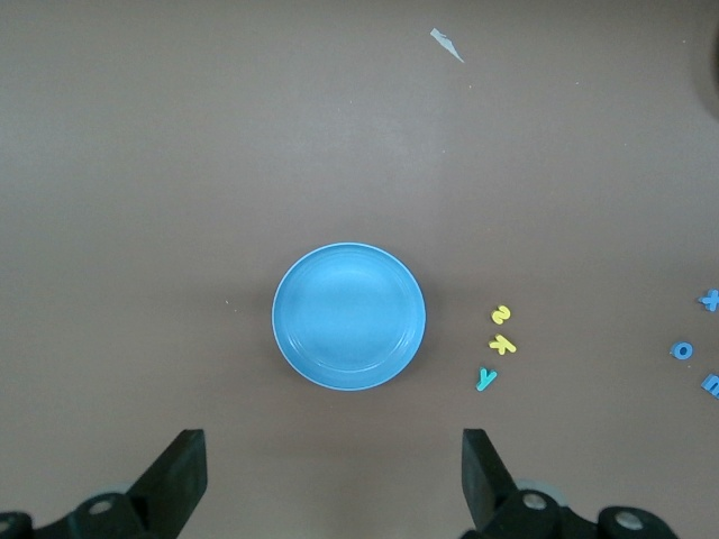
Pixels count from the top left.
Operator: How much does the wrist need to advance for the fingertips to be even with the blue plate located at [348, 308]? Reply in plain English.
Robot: The forward distance from the fingertips along the approach axis to the blue plate located at [348, 308] is 16.4 in.
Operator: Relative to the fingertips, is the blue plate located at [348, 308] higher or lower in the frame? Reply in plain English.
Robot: In the frame, the blue plate located at [348, 308] appears higher than the fingertips.
